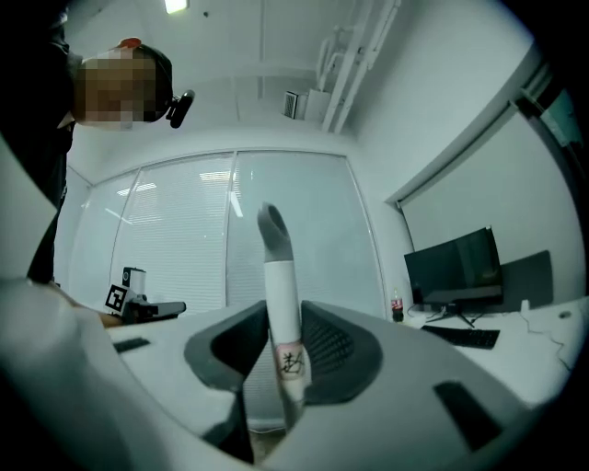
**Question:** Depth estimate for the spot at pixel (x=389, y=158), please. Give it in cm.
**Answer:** 103.0 cm

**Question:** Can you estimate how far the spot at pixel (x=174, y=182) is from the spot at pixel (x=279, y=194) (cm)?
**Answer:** 99.6 cm

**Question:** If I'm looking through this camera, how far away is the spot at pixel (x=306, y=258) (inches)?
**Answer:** 37.7 in

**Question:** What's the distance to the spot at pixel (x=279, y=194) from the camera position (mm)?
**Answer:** 1092 mm

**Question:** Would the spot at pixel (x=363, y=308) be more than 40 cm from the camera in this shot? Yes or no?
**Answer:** Yes

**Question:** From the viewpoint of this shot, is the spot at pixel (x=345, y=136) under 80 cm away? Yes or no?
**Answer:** No

